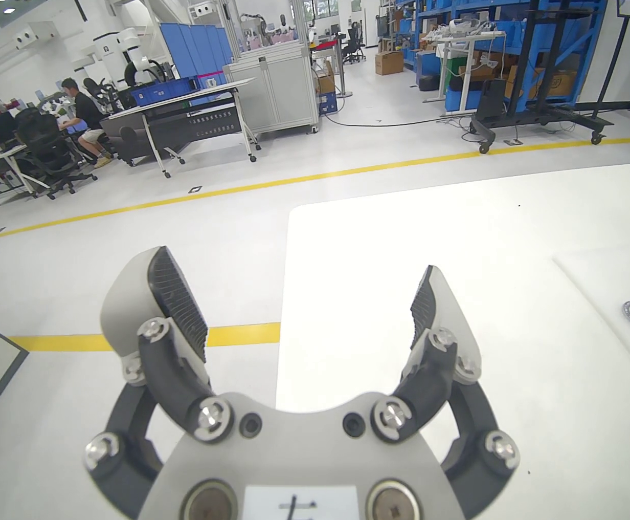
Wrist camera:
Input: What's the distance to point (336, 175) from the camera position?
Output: 2.2 m
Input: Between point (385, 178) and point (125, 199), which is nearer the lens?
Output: point (385, 178)
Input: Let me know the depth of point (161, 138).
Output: 2.7 m
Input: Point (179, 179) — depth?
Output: 2.7 m
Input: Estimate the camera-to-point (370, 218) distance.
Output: 0.5 m
